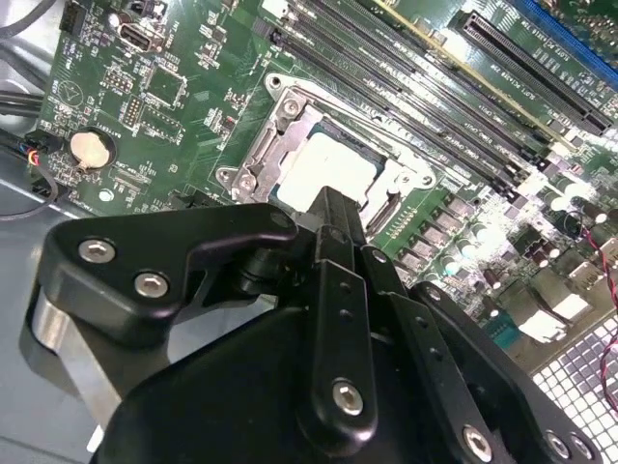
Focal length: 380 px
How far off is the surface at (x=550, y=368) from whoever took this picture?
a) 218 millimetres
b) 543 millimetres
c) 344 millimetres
a
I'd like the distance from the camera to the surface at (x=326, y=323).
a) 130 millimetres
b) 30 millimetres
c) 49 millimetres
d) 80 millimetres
d
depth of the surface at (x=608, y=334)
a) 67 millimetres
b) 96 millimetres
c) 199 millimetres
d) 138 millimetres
c
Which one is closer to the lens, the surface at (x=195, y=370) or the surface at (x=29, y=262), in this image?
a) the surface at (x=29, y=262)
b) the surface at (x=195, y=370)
b
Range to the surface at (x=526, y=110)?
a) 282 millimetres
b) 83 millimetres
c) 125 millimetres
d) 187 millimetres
d
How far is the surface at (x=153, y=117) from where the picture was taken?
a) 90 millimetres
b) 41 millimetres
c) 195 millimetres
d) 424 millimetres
c
